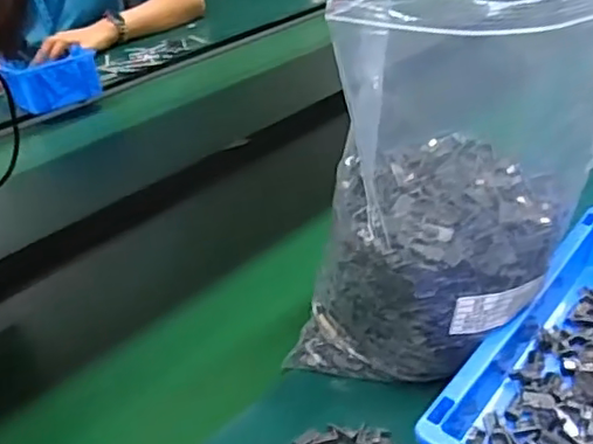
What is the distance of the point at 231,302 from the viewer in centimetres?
62.2

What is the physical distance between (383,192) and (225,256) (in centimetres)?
27.1

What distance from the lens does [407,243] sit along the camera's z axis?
16.19 inches

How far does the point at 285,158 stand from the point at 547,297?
1.227ft

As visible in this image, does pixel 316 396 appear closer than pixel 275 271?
Yes

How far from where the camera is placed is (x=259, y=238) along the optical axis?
0.696 m

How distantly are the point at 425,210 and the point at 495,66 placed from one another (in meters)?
0.163

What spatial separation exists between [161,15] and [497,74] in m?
0.981

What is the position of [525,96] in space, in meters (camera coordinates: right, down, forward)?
(0.182, -0.100, 0.524)

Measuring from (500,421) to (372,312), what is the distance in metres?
0.116

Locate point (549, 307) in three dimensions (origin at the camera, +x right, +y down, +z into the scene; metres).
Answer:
(0.214, 0.073, 0.556)

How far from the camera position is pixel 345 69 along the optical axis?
36.9cm

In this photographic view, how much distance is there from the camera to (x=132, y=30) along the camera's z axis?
4.270ft

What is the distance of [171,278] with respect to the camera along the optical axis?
2.209 feet

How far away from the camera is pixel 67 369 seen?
0.573 metres

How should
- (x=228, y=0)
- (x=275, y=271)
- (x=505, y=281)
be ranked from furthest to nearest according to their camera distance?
(x=228, y=0), (x=275, y=271), (x=505, y=281)

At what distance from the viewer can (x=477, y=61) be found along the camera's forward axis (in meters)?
0.539

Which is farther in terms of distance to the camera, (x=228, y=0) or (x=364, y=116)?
(x=228, y=0)

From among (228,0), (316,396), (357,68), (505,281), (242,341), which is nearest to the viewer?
(357,68)

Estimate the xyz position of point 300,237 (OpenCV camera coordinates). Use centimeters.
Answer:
(0.4, 1.6, 67.4)

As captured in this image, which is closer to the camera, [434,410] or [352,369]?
[434,410]

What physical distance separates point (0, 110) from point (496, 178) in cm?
93.7

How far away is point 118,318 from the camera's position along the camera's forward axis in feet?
2.069
